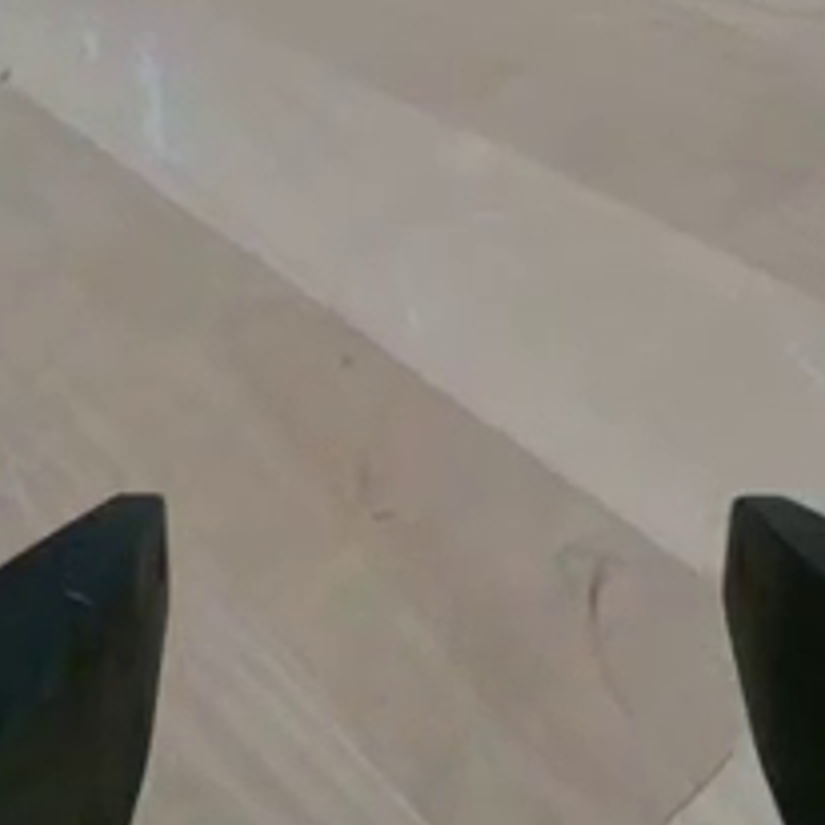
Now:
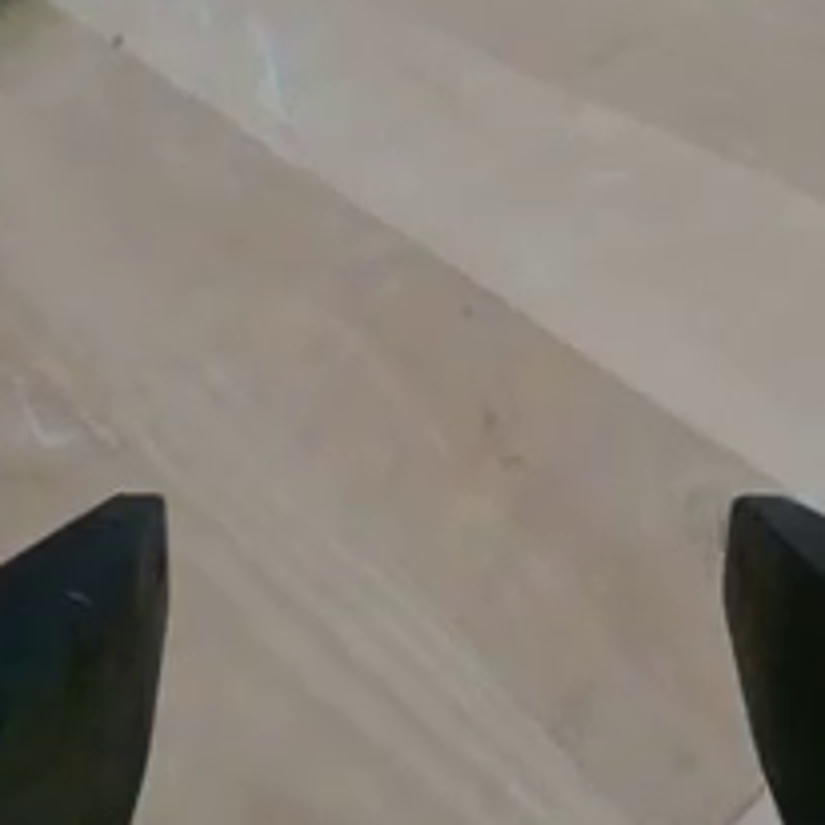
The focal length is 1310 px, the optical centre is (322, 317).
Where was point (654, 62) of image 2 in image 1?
[536, 94]
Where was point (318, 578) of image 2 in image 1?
[190, 644]
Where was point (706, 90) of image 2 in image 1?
[586, 124]
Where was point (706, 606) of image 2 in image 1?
[576, 669]
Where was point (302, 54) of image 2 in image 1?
[188, 87]
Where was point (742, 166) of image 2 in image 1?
[620, 203]
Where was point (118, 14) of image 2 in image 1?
[6, 45]
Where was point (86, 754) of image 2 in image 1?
on the gripper
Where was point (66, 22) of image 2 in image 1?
out of view
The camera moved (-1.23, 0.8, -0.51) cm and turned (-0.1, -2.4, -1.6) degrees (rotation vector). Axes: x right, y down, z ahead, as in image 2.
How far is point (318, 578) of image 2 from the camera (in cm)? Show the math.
In image 1: (190, 644)
Lens distortion: small
Corrected for the turn = (190, 644) rotated by (0.1, 2.4, 1.6) degrees = (236, 637)
Parallax in x = 236 - 318 = -82 px
Pixels from centre = 236 - 322 = -86 px
Depth = (focal length * move right - pixels from centre * move ahead) / parallax = (1310 * (-1.23) - (-86) * (-0.51)) / (-82) = (-1611.3 - 43.86) / (-82) = -1655.16 / (-82) = 20.2 cm
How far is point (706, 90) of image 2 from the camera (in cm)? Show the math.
In image 1: (586, 124)
Lens distortion: small
Corrected for the turn = (586, 124) rotated by (0.1, 2.4, 1.6) degrees = (649, 128)
Parallax in x = 649 - 706 = -57 px
Pixels from centre = 649 - 322 = 327 px
Depth = (focal length * move right - pixels from centre * move ahead) / parallax = (1310 * (-1.23) - 327 * (-0.51)) / (-57) = (-1611.3 - (-166.77)) / (-57) = -1444.53 / (-57) = 25.3 cm
